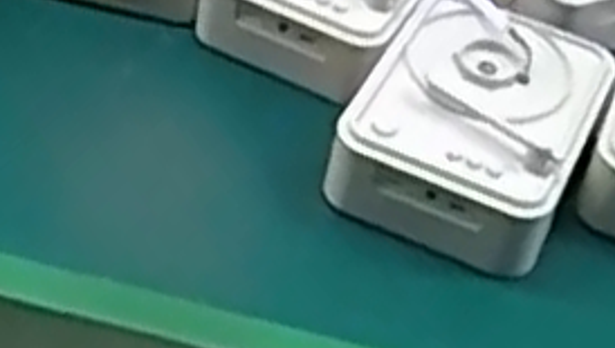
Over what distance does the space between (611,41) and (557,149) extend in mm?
88

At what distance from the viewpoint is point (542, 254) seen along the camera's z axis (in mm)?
634

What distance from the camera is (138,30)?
0.703 m

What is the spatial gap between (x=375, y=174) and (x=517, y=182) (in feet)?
0.192

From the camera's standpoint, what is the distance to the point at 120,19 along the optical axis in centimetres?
70.3

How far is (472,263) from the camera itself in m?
0.611

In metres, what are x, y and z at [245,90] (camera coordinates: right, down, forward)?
(-0.030, -0.040, 0.684)

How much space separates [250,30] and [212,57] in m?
0.027

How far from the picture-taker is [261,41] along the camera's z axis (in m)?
0.676

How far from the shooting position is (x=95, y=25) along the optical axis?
27.84 inches

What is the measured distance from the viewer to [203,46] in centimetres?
69.2

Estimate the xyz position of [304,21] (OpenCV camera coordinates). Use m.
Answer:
(-0.002, -0.071, 0.665)

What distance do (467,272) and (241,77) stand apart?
0.151 meters

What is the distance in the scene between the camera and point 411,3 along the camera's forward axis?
2.204 ft

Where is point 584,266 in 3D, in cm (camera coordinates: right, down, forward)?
(12.1, 4.0, 62.9)

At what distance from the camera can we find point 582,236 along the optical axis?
0.639 m
